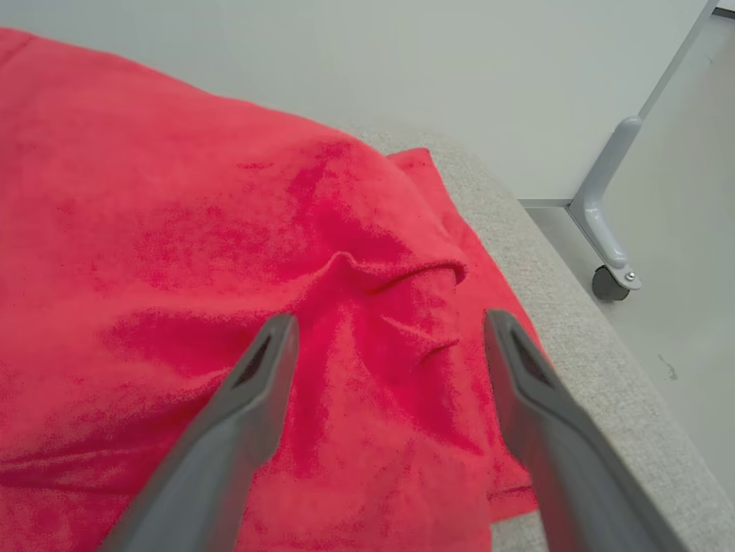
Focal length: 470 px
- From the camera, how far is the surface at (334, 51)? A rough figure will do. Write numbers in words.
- fifty-six centimetres
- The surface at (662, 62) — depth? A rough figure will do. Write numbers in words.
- sixty-nine centimetres
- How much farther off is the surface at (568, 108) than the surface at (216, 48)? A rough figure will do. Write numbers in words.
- nineteen centimetres
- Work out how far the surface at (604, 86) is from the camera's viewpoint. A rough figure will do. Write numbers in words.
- sixty-nine centimetres
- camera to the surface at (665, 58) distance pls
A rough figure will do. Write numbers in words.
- sixty-nine centimetres
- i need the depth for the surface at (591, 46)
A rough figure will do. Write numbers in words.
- sixty-four centimetres
